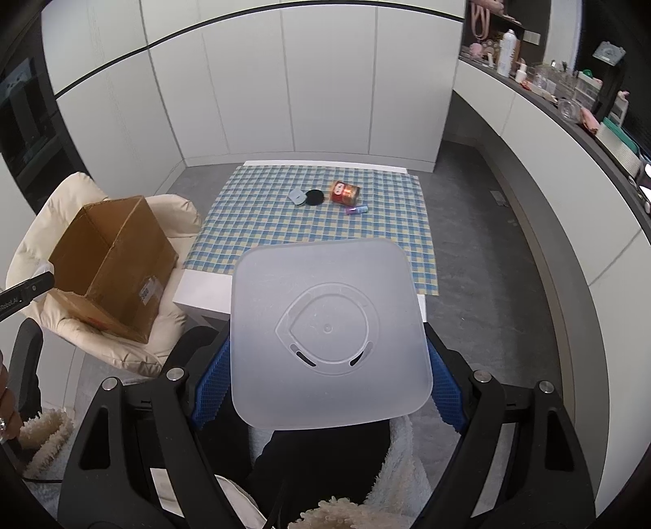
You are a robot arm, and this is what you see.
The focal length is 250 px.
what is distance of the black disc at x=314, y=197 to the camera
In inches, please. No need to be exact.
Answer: 26
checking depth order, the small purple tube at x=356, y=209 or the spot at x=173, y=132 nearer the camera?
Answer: small purple tube at x=356, y=209
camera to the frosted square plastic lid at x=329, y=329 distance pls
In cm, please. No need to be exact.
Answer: 10
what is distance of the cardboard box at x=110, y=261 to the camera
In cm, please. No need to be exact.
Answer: 36
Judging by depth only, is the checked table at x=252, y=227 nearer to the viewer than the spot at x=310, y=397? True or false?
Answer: False.
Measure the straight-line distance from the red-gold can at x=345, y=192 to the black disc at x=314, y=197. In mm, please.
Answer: 96
